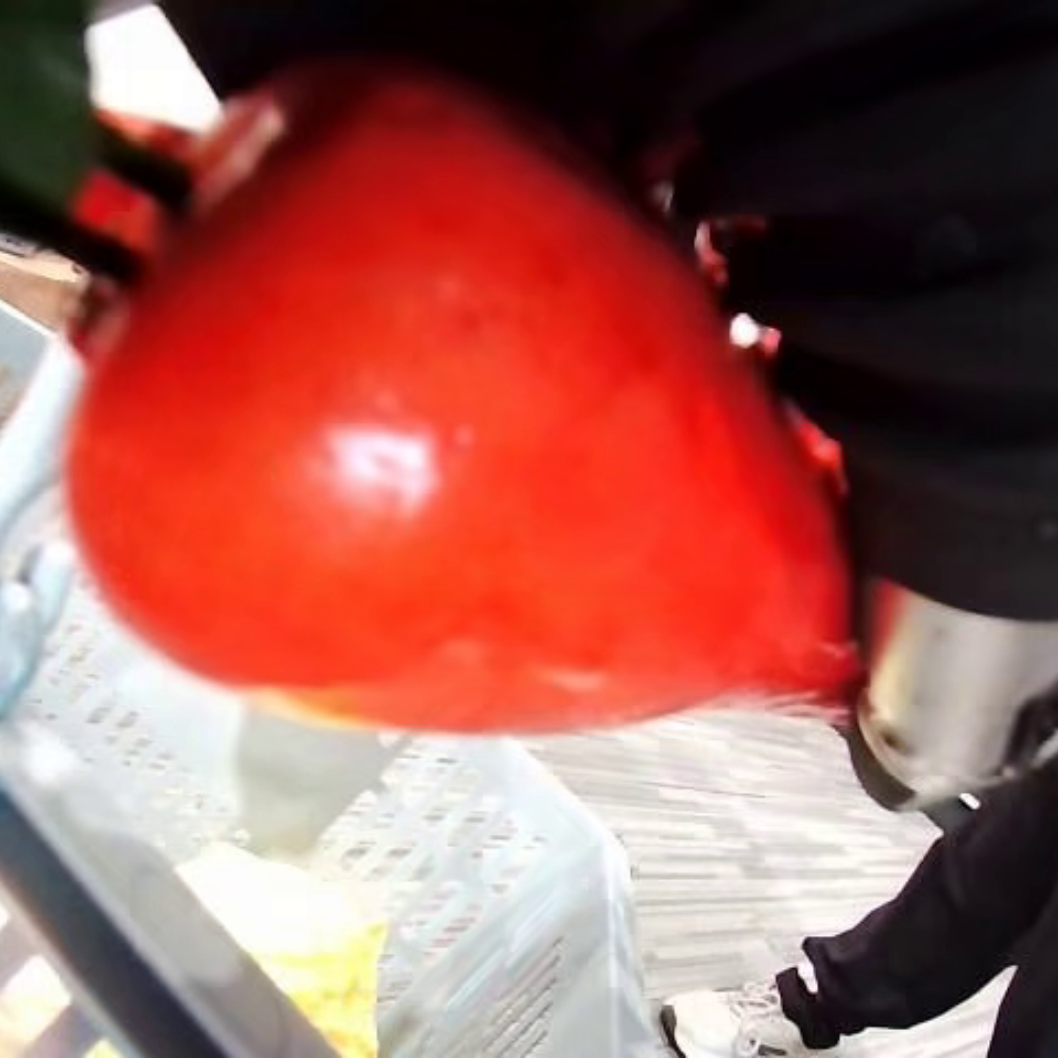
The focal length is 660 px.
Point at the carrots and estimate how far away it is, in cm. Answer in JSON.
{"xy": [446, 422], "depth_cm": 5.6}
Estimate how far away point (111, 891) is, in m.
0.115
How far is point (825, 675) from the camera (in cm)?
8.9
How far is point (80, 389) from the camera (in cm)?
6.1
